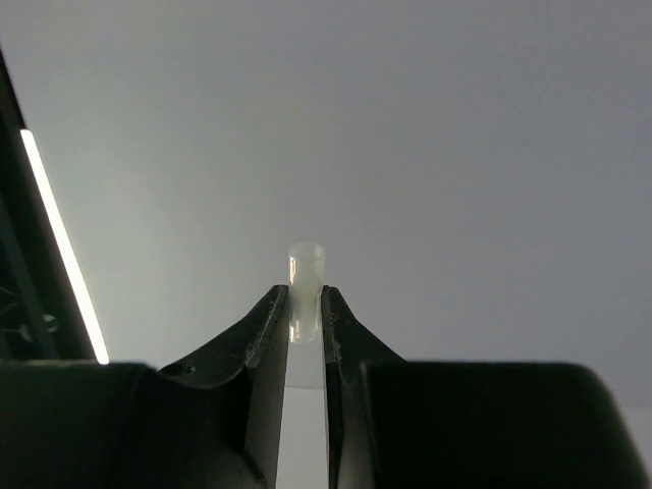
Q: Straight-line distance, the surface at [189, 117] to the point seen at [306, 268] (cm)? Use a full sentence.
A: The surface at [189, 117] and the point seen at [306, 268] sit about 49.9 cm from each other.
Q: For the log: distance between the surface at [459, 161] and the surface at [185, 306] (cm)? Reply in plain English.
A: Straight-line distance, the surface at [459, 161] to the surface at [185, 306]: 47.7 cm.
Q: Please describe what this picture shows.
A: A dark two-fingered gripper holds a small, translucent, whitish cylindrical object against a plain grey background, with a bright strip of light at the left.
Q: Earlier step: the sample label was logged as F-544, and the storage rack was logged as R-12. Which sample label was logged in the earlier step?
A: The sample label was logged as F-544.
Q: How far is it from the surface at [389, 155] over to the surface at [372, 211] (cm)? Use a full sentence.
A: Taking depth into account, the surface at [389, 155] and the surface at [372, 211] are 8.2 cm apart.
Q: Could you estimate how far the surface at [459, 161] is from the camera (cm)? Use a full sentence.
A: The surface at [459, 161] lies at roughly 52.0 cm from the camera.
